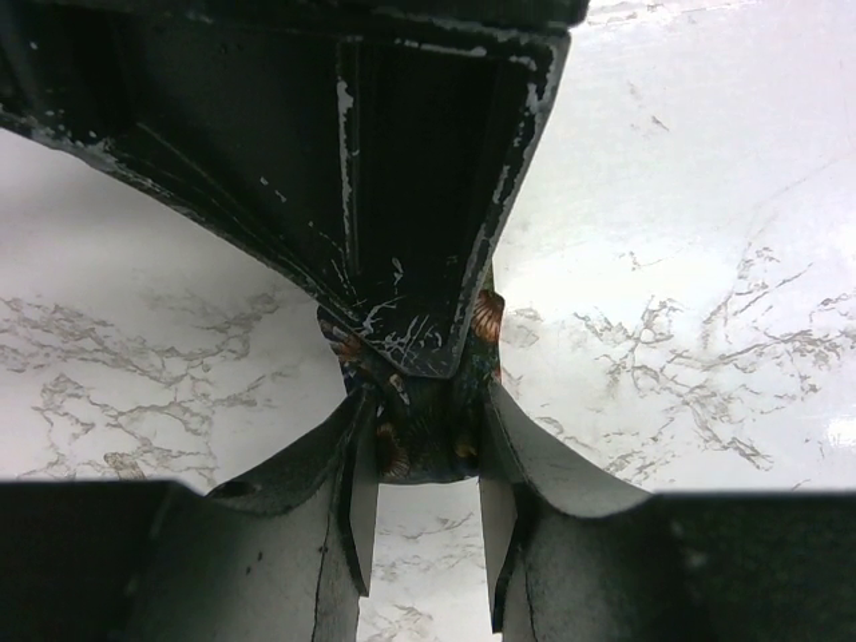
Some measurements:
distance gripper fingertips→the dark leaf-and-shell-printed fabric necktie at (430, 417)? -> Approx. 2.1 centimetres
